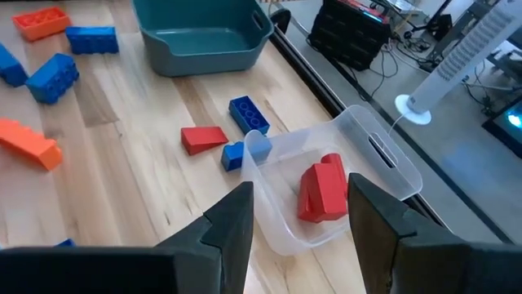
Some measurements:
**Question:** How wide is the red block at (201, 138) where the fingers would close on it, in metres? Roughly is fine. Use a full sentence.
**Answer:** The span of the red block at (201, 138) from edge to edge is 0.03 m.

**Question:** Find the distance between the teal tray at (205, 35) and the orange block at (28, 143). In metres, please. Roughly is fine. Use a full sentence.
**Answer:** The vector from the teal tray at (205, 35) to the orange block at (28, 143) has a length of 0.34 m.

